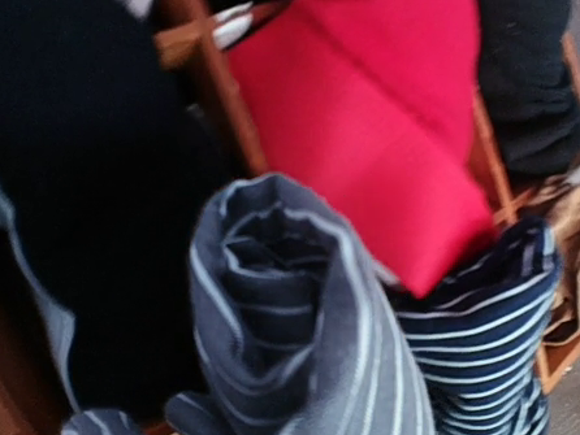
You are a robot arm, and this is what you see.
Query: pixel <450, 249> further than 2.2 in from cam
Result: yes
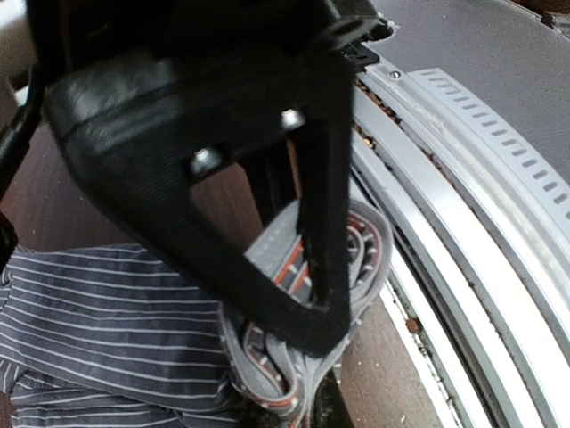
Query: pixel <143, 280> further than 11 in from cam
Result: no
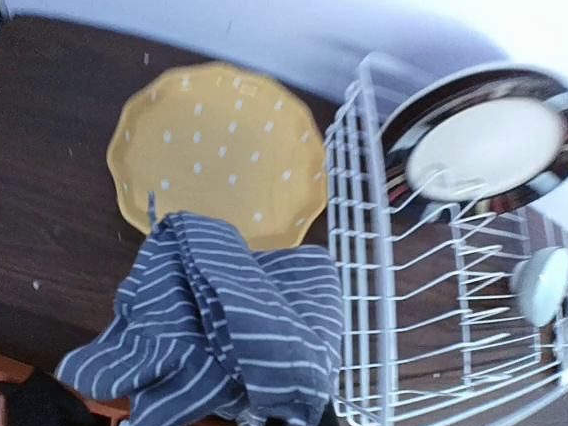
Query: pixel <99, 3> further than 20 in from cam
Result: no
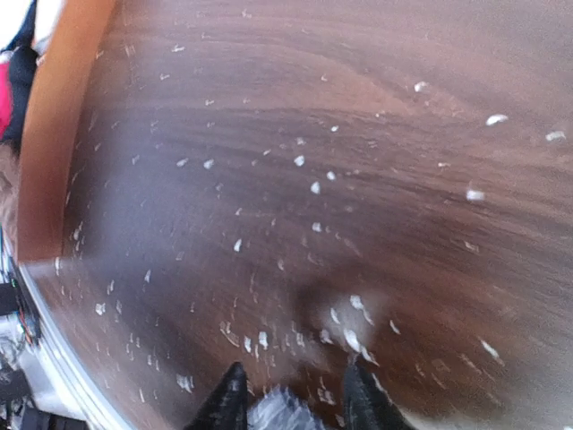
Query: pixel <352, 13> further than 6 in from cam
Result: no
